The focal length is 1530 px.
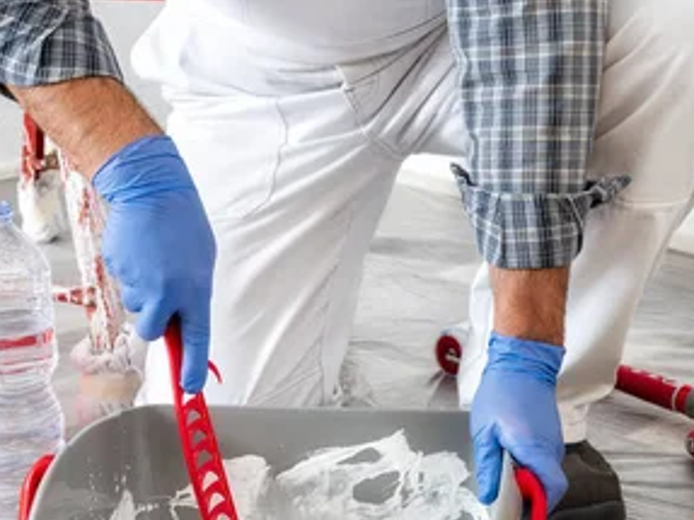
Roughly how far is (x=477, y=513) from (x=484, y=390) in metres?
0.12

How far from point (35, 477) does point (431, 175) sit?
170 cm

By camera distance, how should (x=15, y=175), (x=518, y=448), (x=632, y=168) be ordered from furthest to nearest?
(x=15, y=175) → (x=632, y=168) → (x=518, y=448)

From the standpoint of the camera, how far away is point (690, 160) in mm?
1415

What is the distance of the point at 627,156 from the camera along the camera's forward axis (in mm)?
1401

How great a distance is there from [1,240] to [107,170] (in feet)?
1.64

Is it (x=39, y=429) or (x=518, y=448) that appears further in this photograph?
(x=39, y=429)

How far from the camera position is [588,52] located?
1.28m

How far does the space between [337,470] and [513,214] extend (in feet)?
0.87

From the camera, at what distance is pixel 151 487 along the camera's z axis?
1.29 m

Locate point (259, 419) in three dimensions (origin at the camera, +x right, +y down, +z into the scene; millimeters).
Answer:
(-73, 134, 1285)

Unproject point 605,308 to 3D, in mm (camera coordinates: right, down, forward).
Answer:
(244, 45, 1429)

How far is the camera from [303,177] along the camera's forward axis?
5.06 ft

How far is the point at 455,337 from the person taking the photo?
72.6 inches

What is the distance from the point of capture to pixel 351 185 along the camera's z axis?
157cm

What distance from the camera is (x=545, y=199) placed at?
1242 millimetres

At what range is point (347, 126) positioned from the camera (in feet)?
5.02

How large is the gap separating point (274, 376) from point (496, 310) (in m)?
0.38

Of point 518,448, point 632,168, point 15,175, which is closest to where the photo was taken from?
point 518,448

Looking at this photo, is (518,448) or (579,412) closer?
(518,448)

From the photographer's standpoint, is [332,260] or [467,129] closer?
[467,129]

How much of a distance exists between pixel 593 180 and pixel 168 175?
415mm

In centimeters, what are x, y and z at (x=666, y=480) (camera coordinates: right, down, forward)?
(33, 23, 155)
